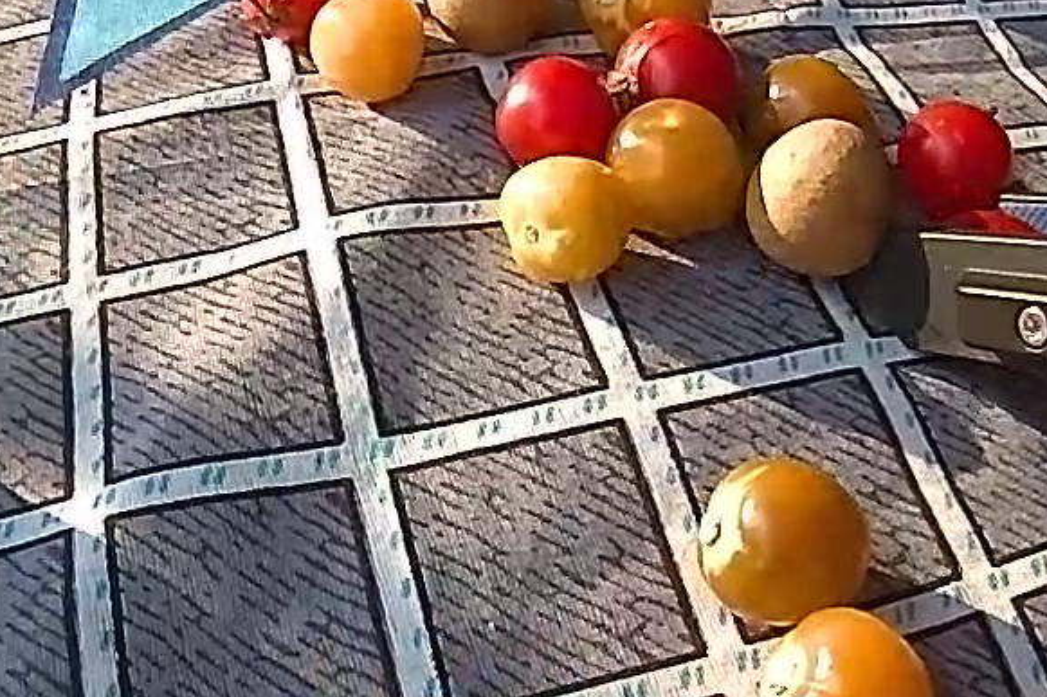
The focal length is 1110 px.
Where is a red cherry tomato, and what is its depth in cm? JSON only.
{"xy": [557, 107], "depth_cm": 17.3}
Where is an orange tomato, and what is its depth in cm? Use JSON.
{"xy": [847, 692], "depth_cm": 11.7}
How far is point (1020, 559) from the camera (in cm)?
14.2
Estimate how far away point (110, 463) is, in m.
0.15
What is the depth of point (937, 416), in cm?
15.6
